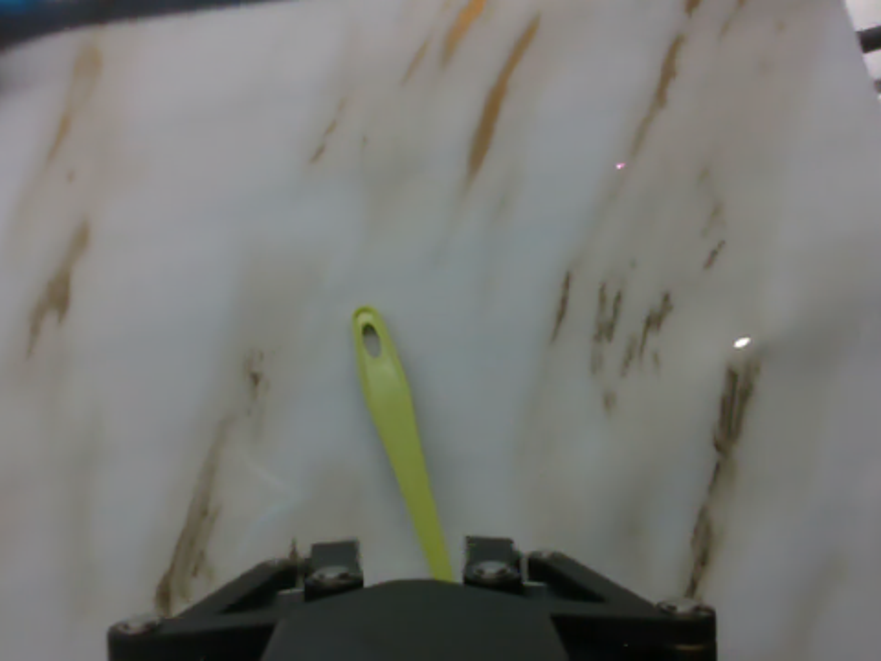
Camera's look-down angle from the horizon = 86°
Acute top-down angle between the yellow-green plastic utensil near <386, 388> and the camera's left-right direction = 75°
